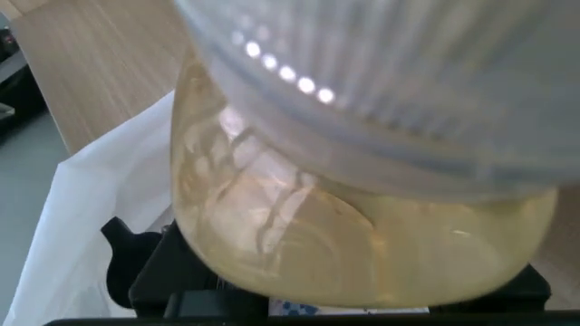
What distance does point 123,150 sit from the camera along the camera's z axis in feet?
0.80

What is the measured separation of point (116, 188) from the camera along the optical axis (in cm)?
24.4

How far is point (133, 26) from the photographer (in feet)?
1.38

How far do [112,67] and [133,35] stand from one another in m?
0.07

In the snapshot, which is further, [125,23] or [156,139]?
[125,23]

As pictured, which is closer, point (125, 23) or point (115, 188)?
point (115, 188)

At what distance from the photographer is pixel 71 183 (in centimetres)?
21.8

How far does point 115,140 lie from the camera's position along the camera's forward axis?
23.6 cm

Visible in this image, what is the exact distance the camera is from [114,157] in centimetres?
23.9

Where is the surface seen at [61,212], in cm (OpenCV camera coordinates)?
(-16.5, 3.7, 21.1)

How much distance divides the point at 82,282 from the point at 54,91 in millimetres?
261

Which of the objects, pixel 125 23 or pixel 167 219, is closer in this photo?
pixel 167 219

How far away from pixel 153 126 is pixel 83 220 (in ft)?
0.30

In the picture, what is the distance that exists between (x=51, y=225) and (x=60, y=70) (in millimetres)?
274

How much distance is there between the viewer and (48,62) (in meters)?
0.40

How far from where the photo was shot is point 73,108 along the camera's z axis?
1.112 ft

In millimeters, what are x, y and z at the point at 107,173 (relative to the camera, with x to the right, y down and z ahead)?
(-148, 9, 237)

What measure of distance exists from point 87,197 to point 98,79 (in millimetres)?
209

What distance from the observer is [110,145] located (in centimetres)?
23.5

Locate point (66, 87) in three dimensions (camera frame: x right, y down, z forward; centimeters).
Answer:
(-27.7, -9.2, 36.2)

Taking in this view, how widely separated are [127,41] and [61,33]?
0.12 metres
